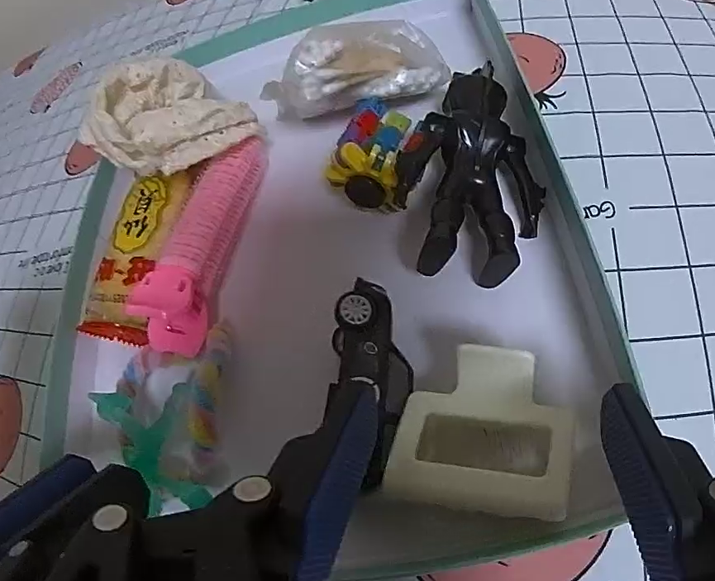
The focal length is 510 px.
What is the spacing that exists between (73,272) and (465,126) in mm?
200

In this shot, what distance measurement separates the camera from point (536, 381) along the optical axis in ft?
0.54

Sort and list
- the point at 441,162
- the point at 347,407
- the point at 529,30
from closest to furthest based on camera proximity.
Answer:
the point at 347,407
the point at 441,162
the point at 529,30

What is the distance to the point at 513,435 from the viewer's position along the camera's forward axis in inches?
5.37

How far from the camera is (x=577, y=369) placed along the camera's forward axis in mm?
160

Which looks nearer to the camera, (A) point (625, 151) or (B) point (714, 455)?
(B) point (714, 455)

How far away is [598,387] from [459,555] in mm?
73

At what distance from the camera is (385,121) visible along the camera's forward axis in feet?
0.64

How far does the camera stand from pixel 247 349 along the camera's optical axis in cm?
20.6

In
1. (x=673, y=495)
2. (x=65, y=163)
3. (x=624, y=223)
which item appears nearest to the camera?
(x=673, y=495)

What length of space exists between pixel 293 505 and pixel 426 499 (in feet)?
0.19

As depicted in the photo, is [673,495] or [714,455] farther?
[714,455]

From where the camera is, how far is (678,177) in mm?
182

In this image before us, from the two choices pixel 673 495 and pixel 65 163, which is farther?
pixel 65 163

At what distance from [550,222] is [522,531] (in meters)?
0.12

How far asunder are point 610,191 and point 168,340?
0.631 ft

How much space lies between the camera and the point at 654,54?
219mm

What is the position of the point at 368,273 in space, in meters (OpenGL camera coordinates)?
(0.004, 0.007, -0.204)

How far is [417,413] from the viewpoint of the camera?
0.14m

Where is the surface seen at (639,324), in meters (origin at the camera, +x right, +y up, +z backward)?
(0.099, -0.013, -0.161)

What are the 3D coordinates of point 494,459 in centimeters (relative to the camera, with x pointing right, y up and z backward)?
(3.7, -4.9, -13.7)

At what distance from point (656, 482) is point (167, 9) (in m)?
0.53

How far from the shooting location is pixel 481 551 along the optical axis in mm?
132
